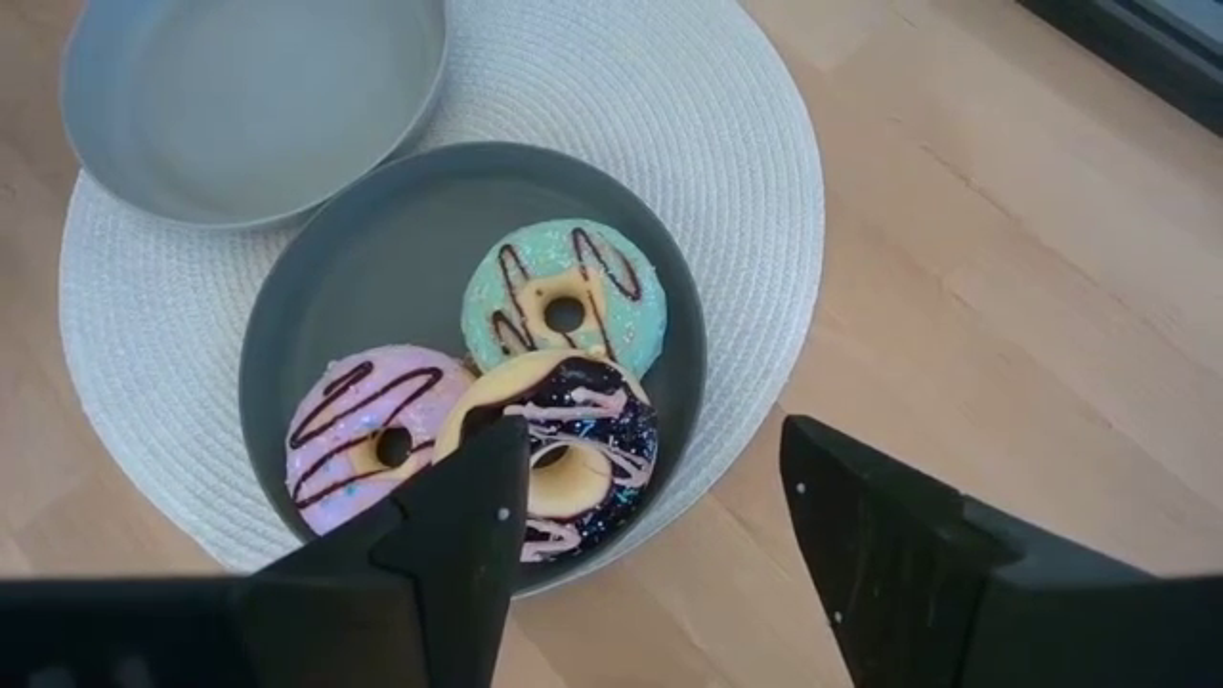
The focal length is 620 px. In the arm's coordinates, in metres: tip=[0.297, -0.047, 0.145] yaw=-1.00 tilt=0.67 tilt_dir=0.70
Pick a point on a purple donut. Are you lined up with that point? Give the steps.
Purple donut: at (576, 450)
Spot straight below the gripper: (672, 503)
Offset right in the picture ≈ -0.033 m
Offset up in the picture ≈ 0.015 m
Picture right, in the arm's axes = (cos(yaw), sin(yaw)) = (cos(-1.00), sin(-1.00)) = (0.540, -0.841)
Picture up, in the arm's axes = (-sin(yaw), cos(yaw)) = (0.841, 0.540)
Move = offset right × picture right + offset up × picture up = -0.033 × (0.540, -0.841) + 0.015 × (0.841, 0.540) = (-0.005, 0.036) m
Goal = tip + move = (0.297, -0.047) + (-0.005, 0.036) = (0.292, -0.011) m
Distance to move = √((-0.005)² + 0.036²) = 0.036 m
Lined up (within 0.02 m)? 0.036 ≥ 0.02, so no
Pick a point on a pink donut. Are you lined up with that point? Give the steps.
Pink donut: at (373, 438)
Spot straight below the gripper: (672, 503)
Offset right in the picture ≈ -0.113 m
Offset up in the picture ≈ 0.022 m
Picture right, in the arm's axes = (cos(yaw), sin(yaw)) = (cos(-1.00), sin(-1.00)) = (0.540, -0.841)
Picture up, in the arm's axes = (-sin(yaw), cos(yaw)) = (0.841, 0.540)
Move = offset right × picture right + offset up × picture up = -0.113 × (0.540, -0.841) + 0.022 × (0.841, 0.540) = (-0.043, 0.107) m
Goal = tip + move = (0.297, -0.047) + (-0.043, 0.107) = (0.254, 0.060) m
Distance to move = √((-0.043)² + 0.107²) = 0.115 m
Lined up (within 0.02 m)? 0.115 ≥ 0.02, so no
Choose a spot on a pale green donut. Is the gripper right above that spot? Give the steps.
Pale green donut: at (564, 310)
Spot straight below the gripper: (672, 503)
Offset right in the picture ≈ -0.043 m
Offset up in the picture ≈ 0.076 m
Picture right, in the arm's axes = (cos(yaw), sin(yaw)) = (cos(-1.00), sin(-1.00)) = (0.540, -0.841)
Picture up, in the arm's axes = (-sin(yaw), cos(yaw)) = (0.841, 0.540)
Move = offset right × picture right + offset up × picture up = -0.043 × (0.540, -0.841) + 0.076 × (0.841, 0.540) = (0.041, 0.077) m
Goal = tip + move = (0.297, -0.047) + (0.041, 0.077) = (0.338, 0.030) m
Distance to move = √(0.041² + 0.077²) = 0.087 m
Lined up (within 0.02 m)? 0.087 ≥ 0.02, so no
